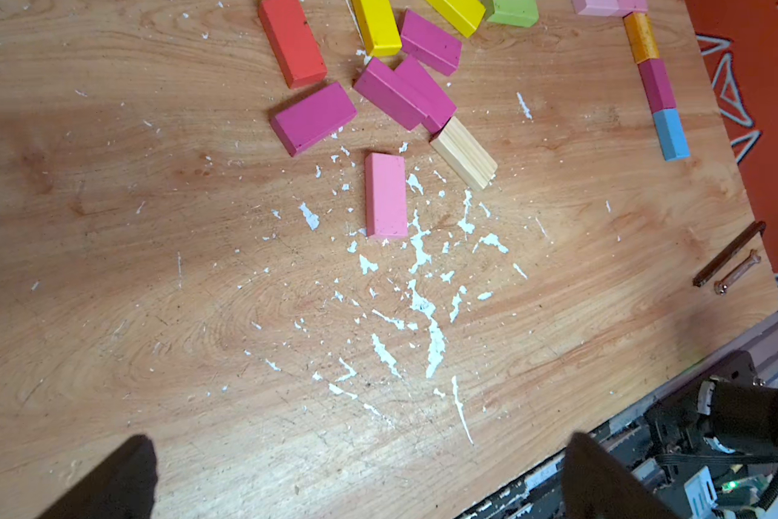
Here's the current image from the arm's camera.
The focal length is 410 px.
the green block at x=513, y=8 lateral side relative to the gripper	Right.
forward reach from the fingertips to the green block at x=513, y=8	39 centimetres.
